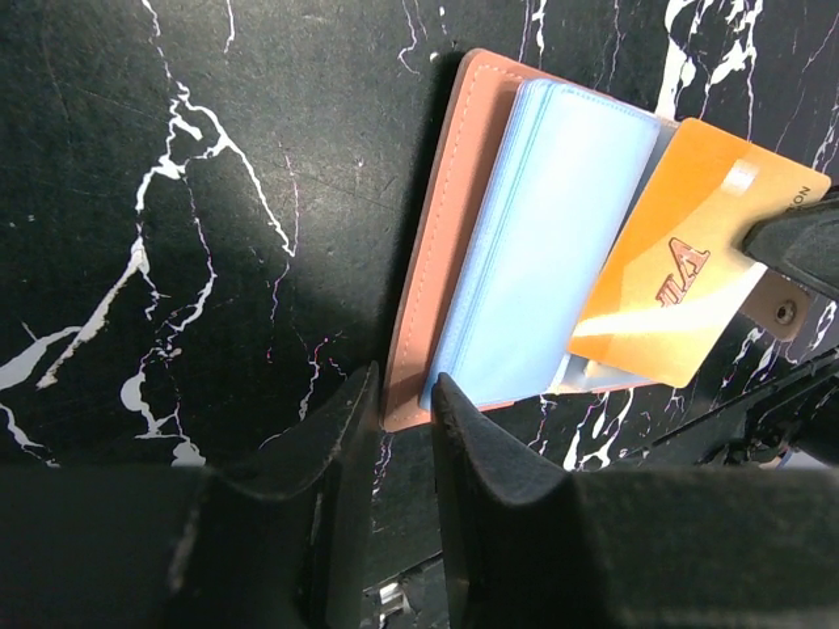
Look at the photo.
- Would a 5cm advance of the TCP along its approach vector fall short of the card holder @ (574,151)?
A) No
B) Yes
- A
- Should the end effector go left or right so it's aligned with the orange credit card?
A) left
B) right
- B
- The card holder @ (574,151), left or right of the fingertips, and how much?
A) 4.5cm to the right
B) 4.5cm to the left
- A
- How far in the gripper's pointing direction does the orange credit card lie beyond the fingertips?
A) 1.1cm
B) 2.1cm
C) 8.5cm
D) 4.3cm
- D
